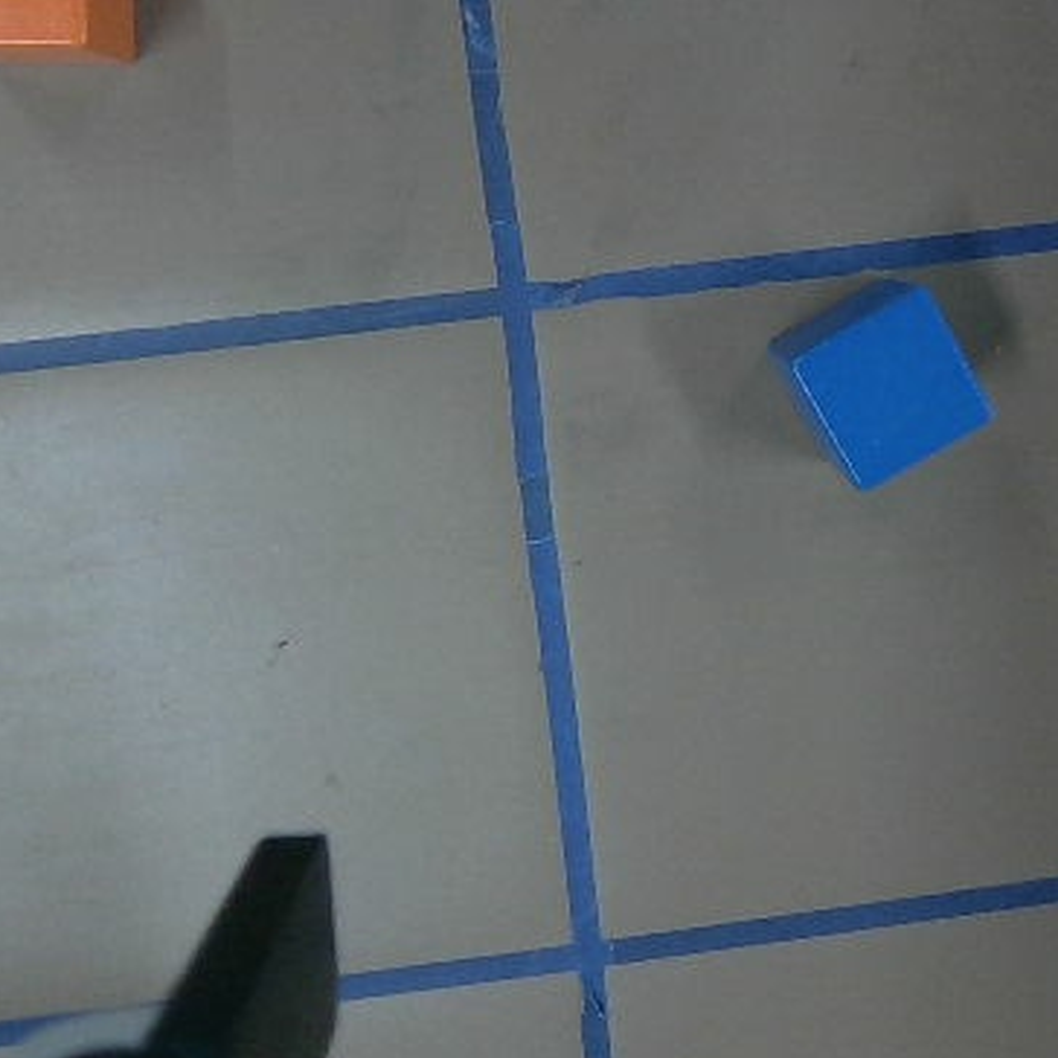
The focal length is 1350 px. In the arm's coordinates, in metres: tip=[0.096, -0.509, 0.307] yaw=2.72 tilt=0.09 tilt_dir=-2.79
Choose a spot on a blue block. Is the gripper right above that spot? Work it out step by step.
Blue block: at (882, 382)
Where the gripper would land: (616, 492)
Offset right in the picture ≈ 0.082 m
Offset up in the picture ≈ 0.040 m
Picture right, in the arm's axes = (cos(yaw), sin(yaw)) = (cos(2.72), sin(2.72)) = (-0.912, 0.409)
Picture up, in the arm's axes = (-sin(yaw), cos(yaw)) = (-0.409, -0.912)
Move = offset right × picture right + offset up × picture up = 0.082 × (-0.912, 0.409) + 0.040 × (-0.409, -0.912) = (-0.091, -0.003) m
New position = tip + move = (0.096, -0.509) + (-0.091, -0.003) = (0.005, -0.512) m
Distance to move = √((-0.091)² + (-0.003)²) = 0.091 m
Lined up (within 0.02 m)? 0.091 ≥ 0.02, so no
